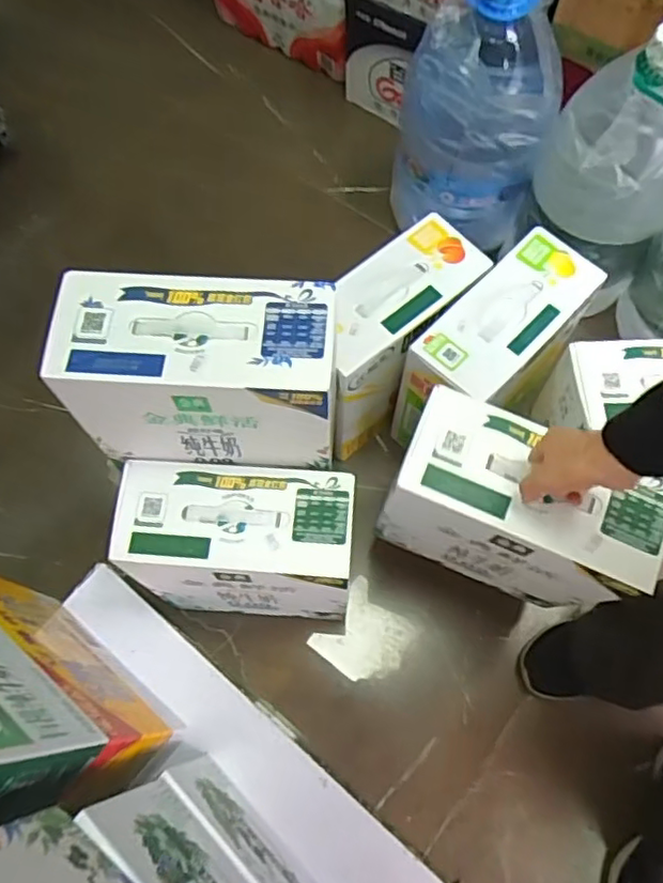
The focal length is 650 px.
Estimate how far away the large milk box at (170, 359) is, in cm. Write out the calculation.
Endpoints: (40, 362), (333, 375)
Real span ~ 31.0 cm
Span in the image = sqrt((333 - 40)**2 + (375 - 362)**2) = 293 px
Distance from the camera = focal length * real span / span in the image = 650 * 31.0 / 293 = 68.8 cm
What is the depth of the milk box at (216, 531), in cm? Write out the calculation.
Endpoints: (111, 530), (352, 547)
Real span ~ 32.0 cm
Span in the image = sqrt((352 - 111)**2 + (547 - 530)**2) = 242 px
Distance from the camera = focal length * real span / span in the image = 650 * 32.0 / 242 = 86.0 cm
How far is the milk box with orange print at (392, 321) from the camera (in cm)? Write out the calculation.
Endpoints: (477, 248), (336, 457)
Real span ~ 37.6 cm
Span in the image = sqrt((477 - 336)**2 + (457 - 248)**2) = 252 px
Distance from the camera = focal length * real span / span in the image = 650 * 37.6 / 252 = 97.0 cm
